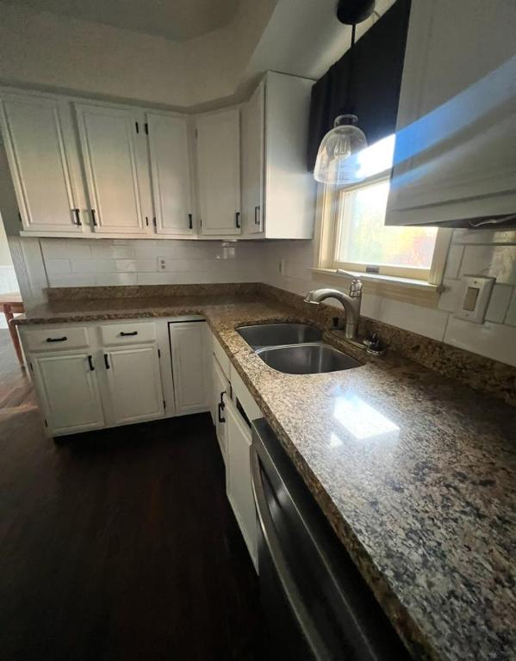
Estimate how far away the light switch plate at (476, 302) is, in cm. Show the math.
Endpoints: (483, 275), (469, 321)
True size ≈ 14.0 cm
Size in pixels = sqrt((483 - 469)^2 + (321 - 275)^2) = 48 px
Focal length ≈ 270 px
Distance from the camera = focal length * true size / size in pixels = 270 * 14.0 / 48 = 78.8 cm
